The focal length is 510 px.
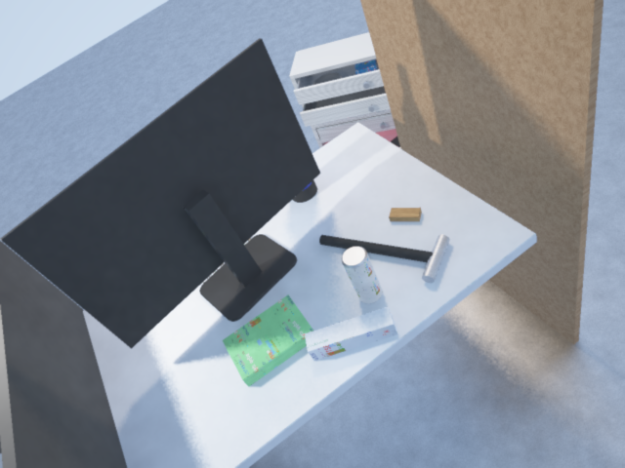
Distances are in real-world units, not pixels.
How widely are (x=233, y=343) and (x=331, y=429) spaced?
0.637 metres

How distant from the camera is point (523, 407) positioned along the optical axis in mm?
1403

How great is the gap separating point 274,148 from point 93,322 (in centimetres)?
66.9

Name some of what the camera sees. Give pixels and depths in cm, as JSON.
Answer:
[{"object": "monitor", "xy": [180, 206], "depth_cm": 102.5}, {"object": "hammer", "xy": [397, 252], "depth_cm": 109.7}, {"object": "block", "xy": [405, 214], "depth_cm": 116.9}, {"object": "book", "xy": [268, 340], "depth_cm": 105.0}]

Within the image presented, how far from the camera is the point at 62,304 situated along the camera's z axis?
125.6 centimetres

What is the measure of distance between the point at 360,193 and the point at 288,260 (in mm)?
260

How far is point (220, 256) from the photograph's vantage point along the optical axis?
1.146 m

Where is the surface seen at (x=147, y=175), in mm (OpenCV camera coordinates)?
(-310, -111, 952)

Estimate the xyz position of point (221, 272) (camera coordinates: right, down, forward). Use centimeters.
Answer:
(-22.8, 9.6, 126.0)

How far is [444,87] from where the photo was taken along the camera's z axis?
4.004 ft

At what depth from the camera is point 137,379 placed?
1139 millimetres

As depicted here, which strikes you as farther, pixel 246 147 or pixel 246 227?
pixel 246 227

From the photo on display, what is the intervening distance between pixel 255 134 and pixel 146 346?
1.846 feet

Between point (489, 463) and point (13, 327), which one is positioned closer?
point (13, 327)

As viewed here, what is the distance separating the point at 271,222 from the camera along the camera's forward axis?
133.3cm

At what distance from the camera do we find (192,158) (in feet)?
3.287

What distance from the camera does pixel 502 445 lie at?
1.359 m

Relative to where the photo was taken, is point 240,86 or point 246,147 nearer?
point 240,86
